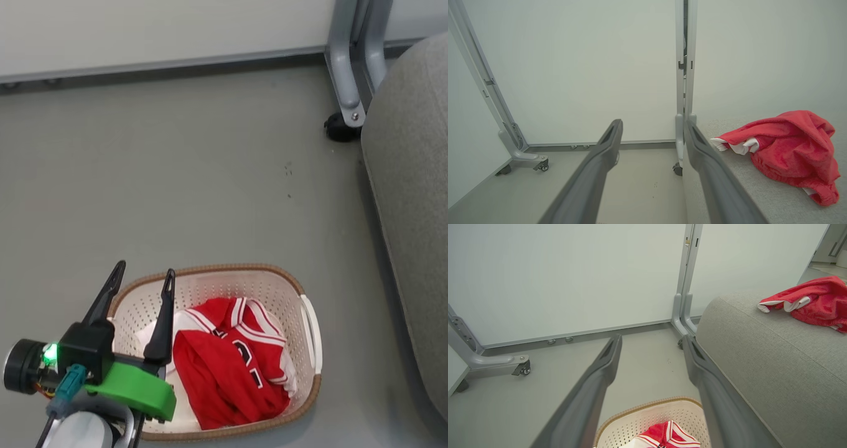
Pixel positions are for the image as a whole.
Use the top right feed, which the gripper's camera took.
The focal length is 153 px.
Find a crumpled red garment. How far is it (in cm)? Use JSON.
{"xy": [791, 155], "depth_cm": 22.0}
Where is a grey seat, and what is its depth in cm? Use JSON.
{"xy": [772, 194], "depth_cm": 23.9}
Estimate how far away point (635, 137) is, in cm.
87.4
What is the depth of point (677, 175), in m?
0.719
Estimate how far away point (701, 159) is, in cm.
8.0
